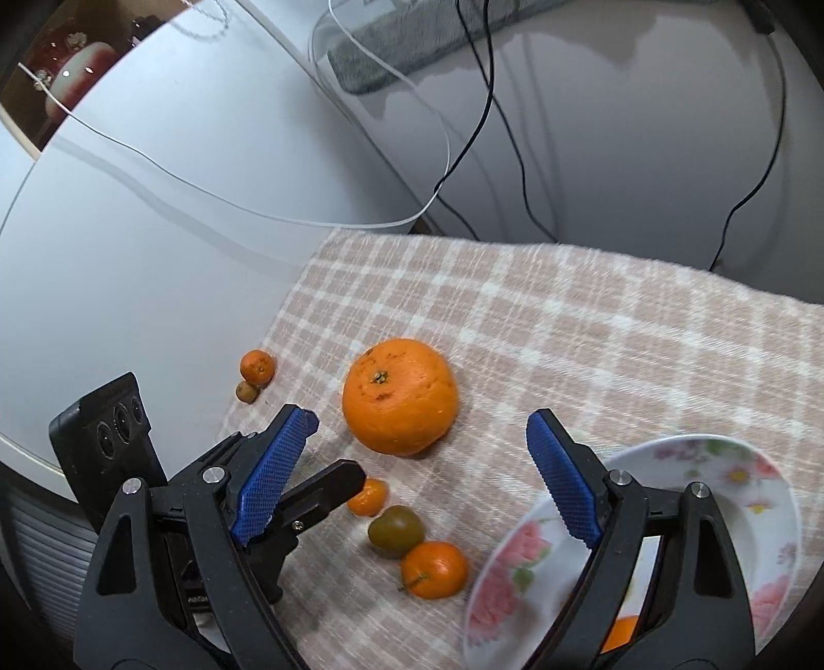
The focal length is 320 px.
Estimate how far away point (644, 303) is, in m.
0.16
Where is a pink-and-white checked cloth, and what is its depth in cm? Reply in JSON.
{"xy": [633, 350], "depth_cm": 15.6}
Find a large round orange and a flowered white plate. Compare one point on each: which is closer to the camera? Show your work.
Large round orange: at (399, 389), depth ≈ 17.1 cm
Flowered white plate: at (528, 578), depth ≈ 11.2 cm
Compare the depths: 11.2 < 17.1
Closer to the camera: flowered white plate
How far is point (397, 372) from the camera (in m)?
0.18
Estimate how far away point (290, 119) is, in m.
0.33
